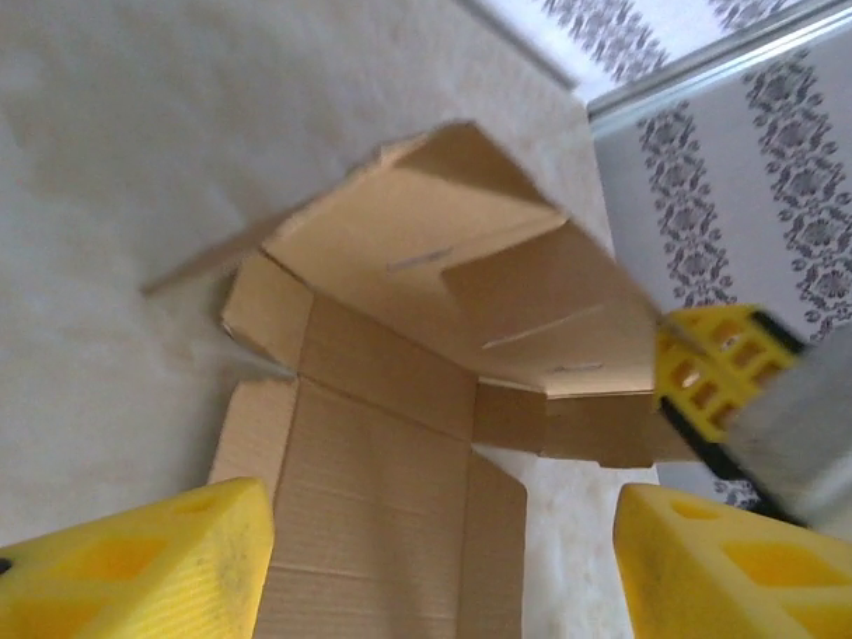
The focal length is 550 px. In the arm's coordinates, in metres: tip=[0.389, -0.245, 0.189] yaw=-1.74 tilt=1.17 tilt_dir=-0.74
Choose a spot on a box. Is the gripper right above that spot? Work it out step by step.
Box: pixel (443, 315)
Where the gripper would land: (65, 531)
Error right in the picture ≈ 0.138 m
Error up in the picture ≈ 0.114 m
Picture right, in the arm's axes = (cos(yaw), sin(yaw)) = (cos(-1.74), sin(-1.74)) = (-0.168, -0.986)
Picture up, in the arm's axes = (-sin(yaw), cos(yaw)) = (0.986, -0.168)
Move = error right × picture right + error up × picture up = 0.138 × (-0.168, -0.986) + 0.114 × (0.986, -0.168) = (0.089, -0.155) m
Goal = tip + move = (0.389, -0.245) + (0.089, -0.155) = (0.478, -0.400) m
Length of the move = √(0.089² + (-0.155)²) = 0.179 m
Lined up (within 0.02 m)? 0.179 ≥ 0.02, so no
